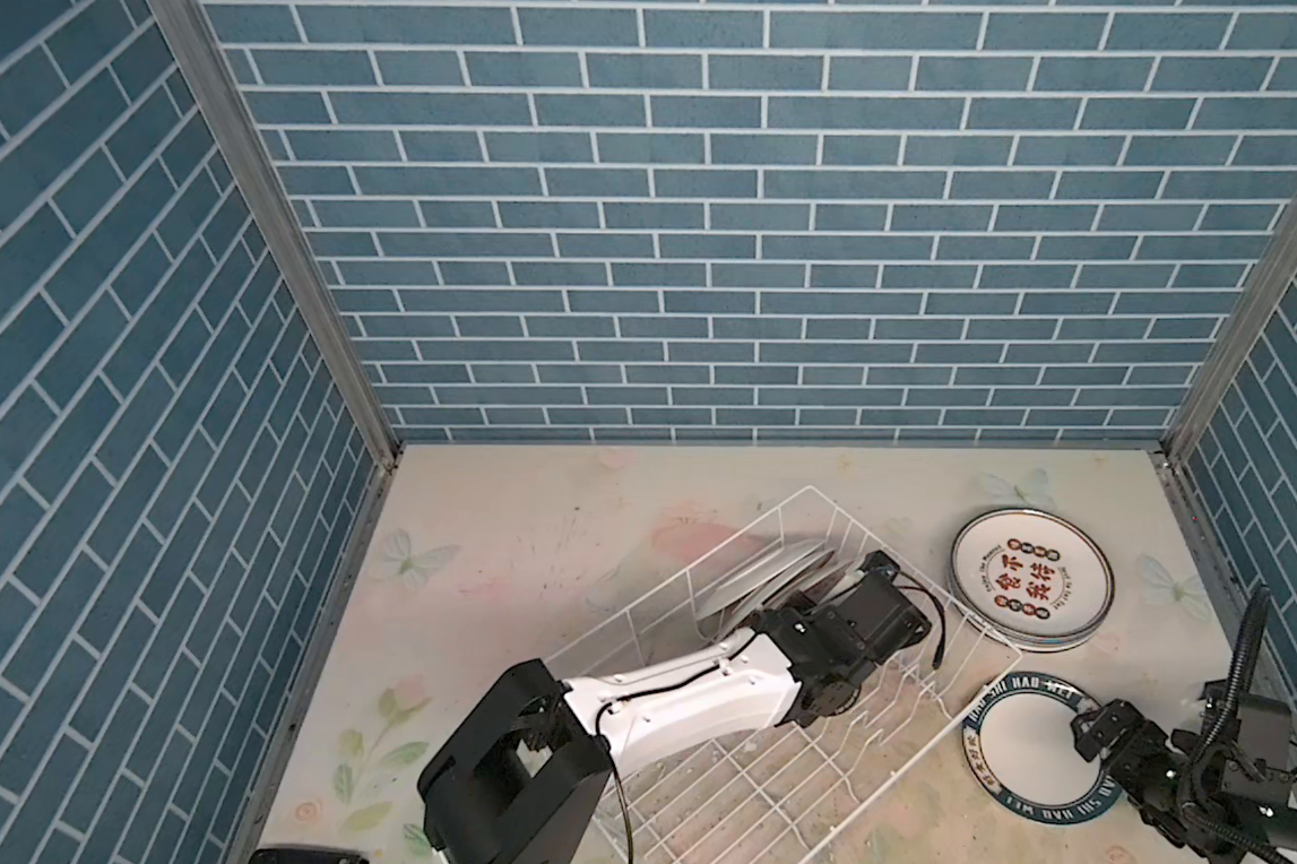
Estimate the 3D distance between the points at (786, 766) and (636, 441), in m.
0.578
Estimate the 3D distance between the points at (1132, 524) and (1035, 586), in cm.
22.8
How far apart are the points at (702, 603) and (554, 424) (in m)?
0.431
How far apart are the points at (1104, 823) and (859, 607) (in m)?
0.414
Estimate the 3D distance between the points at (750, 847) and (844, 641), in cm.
30.2
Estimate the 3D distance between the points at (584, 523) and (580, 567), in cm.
8.0
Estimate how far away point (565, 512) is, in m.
1.155
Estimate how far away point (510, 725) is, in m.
0.494
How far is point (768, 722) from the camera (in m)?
0.616
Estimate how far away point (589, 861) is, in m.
0.855
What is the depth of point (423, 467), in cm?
121.7
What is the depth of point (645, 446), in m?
1.266
